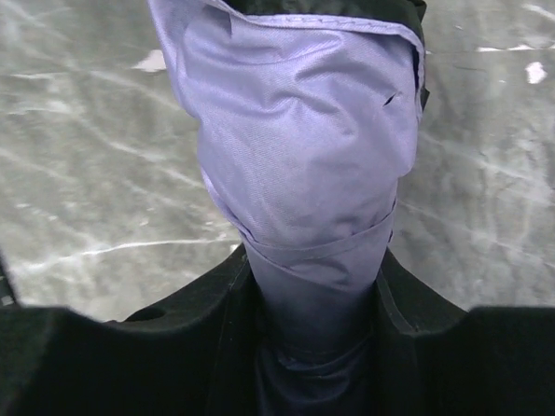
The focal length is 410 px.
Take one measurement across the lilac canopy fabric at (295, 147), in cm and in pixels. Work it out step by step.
Physical span ≈ 5.5 cm
Endpoints: (203, 178), (421, 105)
Span in the image = sqrt((421 - 203)^2 + (178 - 105)^2) = 230 px
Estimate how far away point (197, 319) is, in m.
0.070
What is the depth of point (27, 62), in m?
0.170
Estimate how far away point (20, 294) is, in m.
0.221
